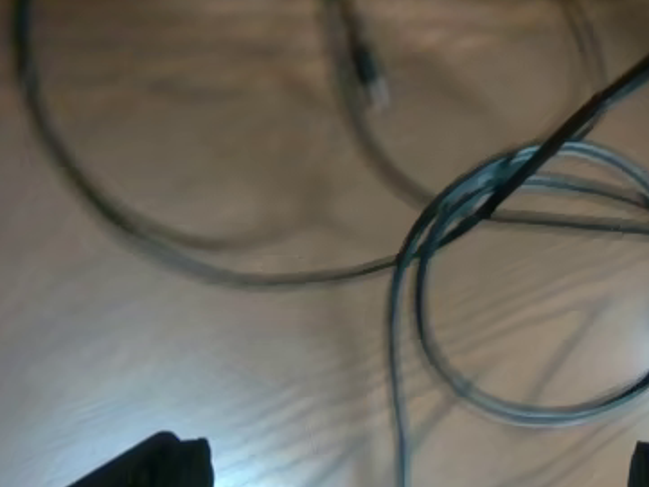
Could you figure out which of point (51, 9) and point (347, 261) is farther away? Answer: I think point (347, 261).
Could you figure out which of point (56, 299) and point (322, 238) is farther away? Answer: I think point (322, 238).
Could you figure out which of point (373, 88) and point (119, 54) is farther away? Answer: I think point (373, 88).
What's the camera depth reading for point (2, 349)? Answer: Around 0.247m.
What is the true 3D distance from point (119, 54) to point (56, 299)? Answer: It's about 0.107m.
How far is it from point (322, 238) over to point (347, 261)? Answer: roughly 0.018m
